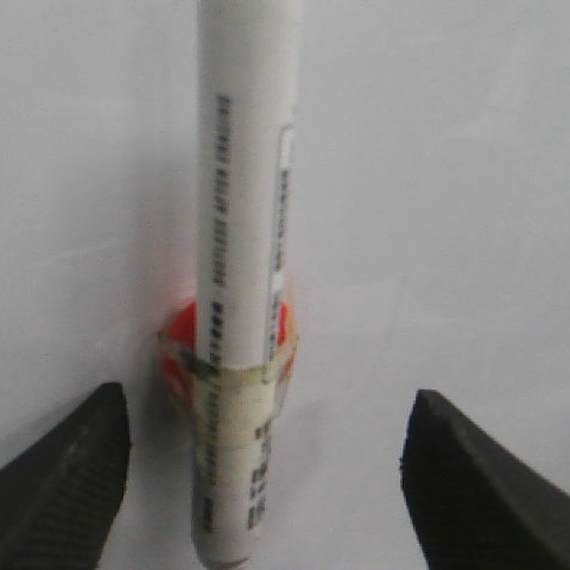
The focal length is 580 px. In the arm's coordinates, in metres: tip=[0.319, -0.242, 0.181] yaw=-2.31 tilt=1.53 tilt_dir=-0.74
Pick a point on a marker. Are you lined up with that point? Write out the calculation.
Marker: at (248, 36)
Where the gripper would land if lowered straight down: (266, 427)
Offset right in the picture ≈ -0.008 m
Offset up in the picture ≈ -0.007 m, after correcting for the viewing angle (in raw pixels, the point is above the landing spot)
Picture right, in the arm's axes = (cos(yaw), sin(yaw)) = (cos(-2.31), sin(-2.31)) = (-0.674, -0.739)
Picture up, in the arm's axes = (-sin(yaw), cos(yaw)) = (0.739, -0.674)
Move = offset right × picture right + offset up × picture up = -0.008 × (-0.674, -0.739) + (-0.007) × (0.739, -0.674) = (0.000, 0.011) m
Target = tip + move = (0.319, -0.242) + (0.000, 0.011) = (0.319, -0.231) m
Distance to move = √(0.000² + 0.011²) = 0.011 m
Lined up (within 0.02 m)? 0.011 < 0.02, so yes
